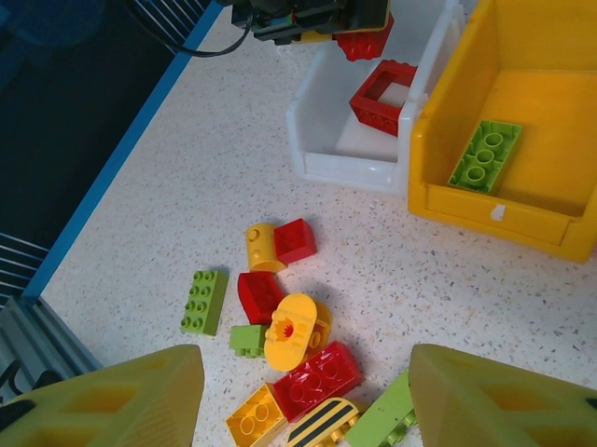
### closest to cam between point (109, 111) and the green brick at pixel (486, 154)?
That would be the green brick at pixel (486, 154).

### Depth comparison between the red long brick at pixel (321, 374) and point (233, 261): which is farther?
It would be point (233, 261).

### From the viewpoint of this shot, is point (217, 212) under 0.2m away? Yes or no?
No.

